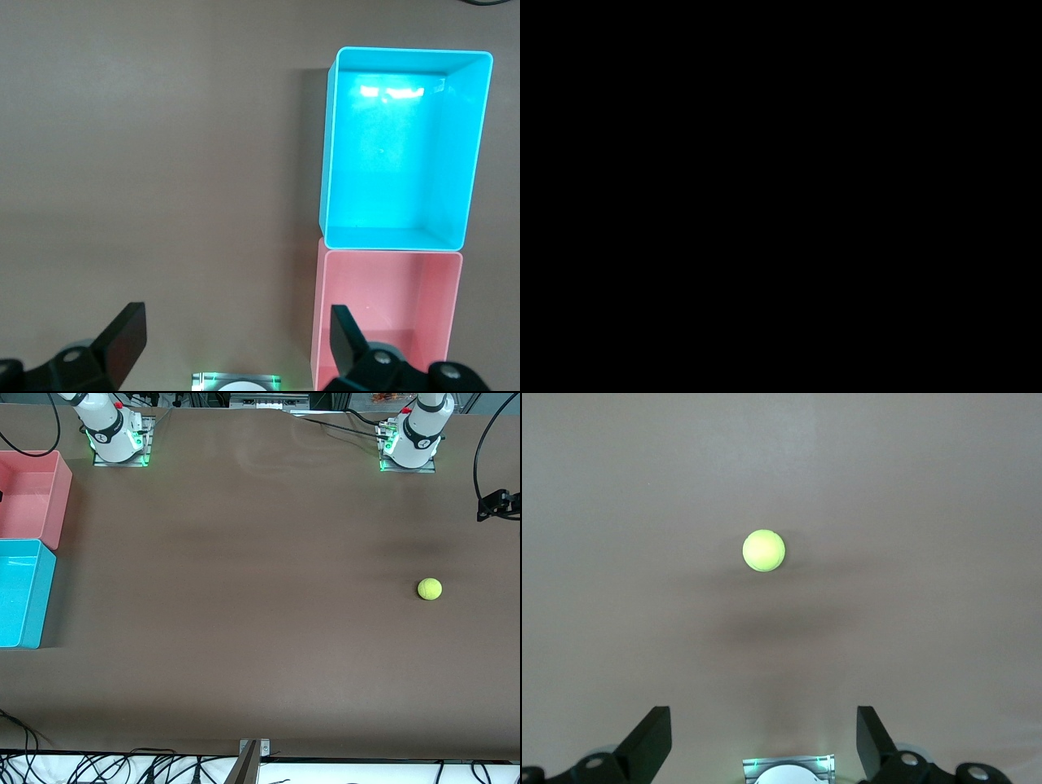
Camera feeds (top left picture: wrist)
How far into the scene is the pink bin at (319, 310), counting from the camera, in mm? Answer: about 577 mm
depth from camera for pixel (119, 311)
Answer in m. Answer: about 0.654 m
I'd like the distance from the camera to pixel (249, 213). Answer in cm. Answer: about 61.7 cm
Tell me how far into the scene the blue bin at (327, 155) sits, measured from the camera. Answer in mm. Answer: about 535 mm
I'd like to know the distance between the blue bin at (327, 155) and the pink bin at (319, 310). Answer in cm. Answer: about 28.3 cm
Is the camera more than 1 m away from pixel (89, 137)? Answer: nope
